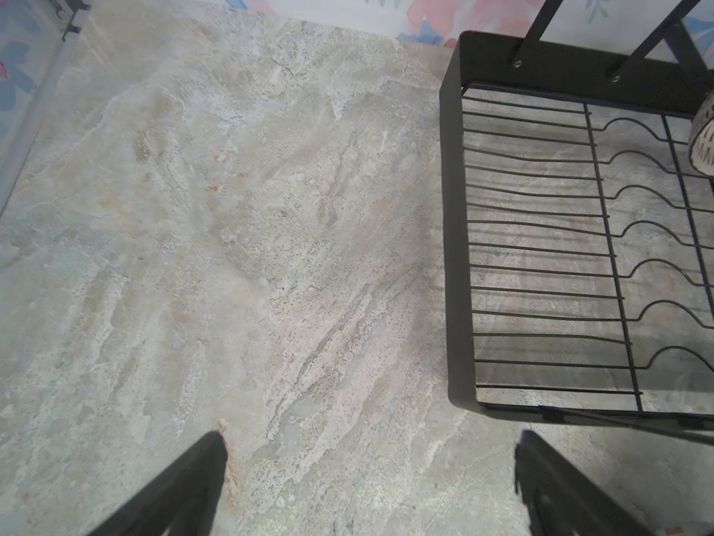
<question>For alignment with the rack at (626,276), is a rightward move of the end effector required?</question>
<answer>yep</answer>
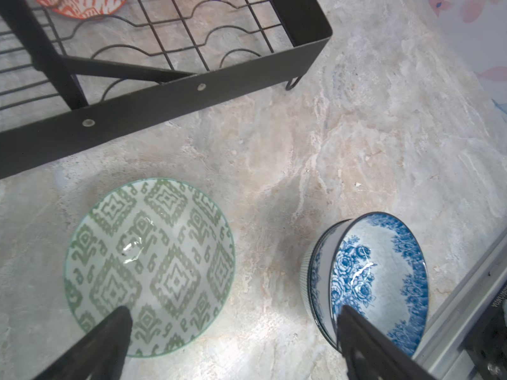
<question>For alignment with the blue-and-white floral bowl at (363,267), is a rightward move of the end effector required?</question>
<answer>yep</answer>
